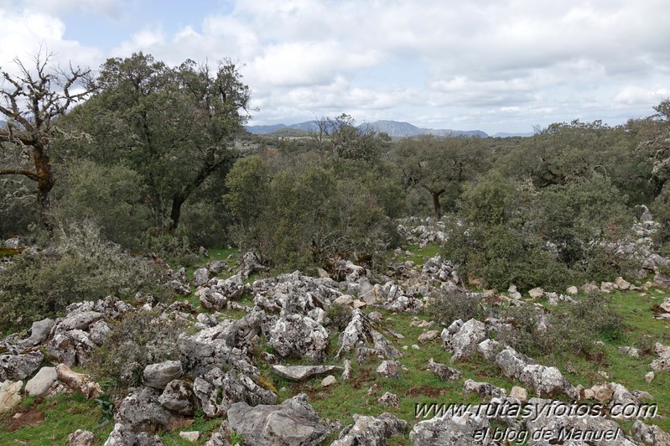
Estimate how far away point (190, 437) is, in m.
6.97
